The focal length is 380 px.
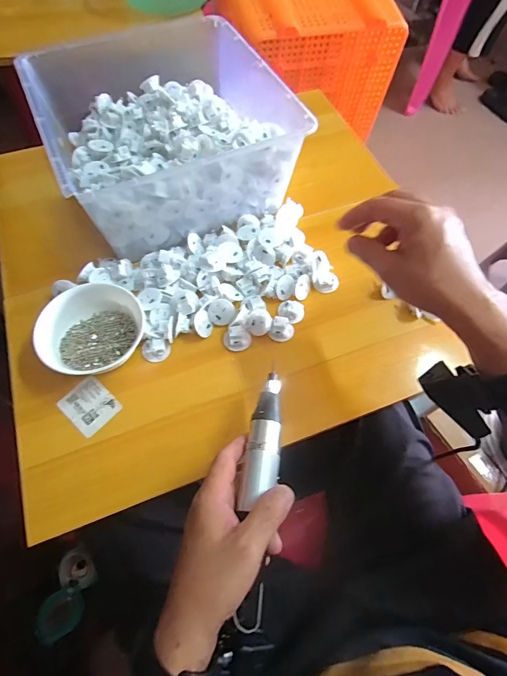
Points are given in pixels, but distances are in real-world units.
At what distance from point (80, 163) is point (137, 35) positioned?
0.228 metres

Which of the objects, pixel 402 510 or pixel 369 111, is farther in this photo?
pixel 369 111

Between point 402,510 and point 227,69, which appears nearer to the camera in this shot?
point 402,510

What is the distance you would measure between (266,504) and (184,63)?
650 mm

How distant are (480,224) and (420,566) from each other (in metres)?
1.503

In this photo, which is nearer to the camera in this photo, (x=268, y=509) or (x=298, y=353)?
(x=268, y=509)

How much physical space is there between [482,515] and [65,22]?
3.809 ft

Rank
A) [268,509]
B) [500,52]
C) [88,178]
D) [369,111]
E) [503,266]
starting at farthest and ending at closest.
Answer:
1. [500,52]
2. [503,266]
3. [369,111]
4. [88,178]
5. [268,509]

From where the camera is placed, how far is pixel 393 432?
1.493 ft

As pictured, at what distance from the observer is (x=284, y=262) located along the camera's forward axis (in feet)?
1.659

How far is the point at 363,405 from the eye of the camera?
45.9 centimetres

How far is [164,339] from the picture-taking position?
0.451m

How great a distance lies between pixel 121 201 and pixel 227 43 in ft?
1.023

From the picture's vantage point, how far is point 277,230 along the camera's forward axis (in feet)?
1.683

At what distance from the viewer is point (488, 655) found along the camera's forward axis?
14.22 inches

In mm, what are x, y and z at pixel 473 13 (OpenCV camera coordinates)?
(678, -1000, 1151)

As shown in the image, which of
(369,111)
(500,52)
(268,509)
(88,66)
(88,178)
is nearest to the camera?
(268,509)

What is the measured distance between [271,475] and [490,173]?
1.606 metres

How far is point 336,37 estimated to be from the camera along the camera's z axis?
76.7 centimetres

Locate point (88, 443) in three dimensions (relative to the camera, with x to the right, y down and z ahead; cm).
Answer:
(-19.2, 12.3, 43.8)

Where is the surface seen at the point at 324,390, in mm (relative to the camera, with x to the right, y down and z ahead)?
(88, 65, 469)

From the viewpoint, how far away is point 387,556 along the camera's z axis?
409mm

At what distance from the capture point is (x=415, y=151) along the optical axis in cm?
147.6
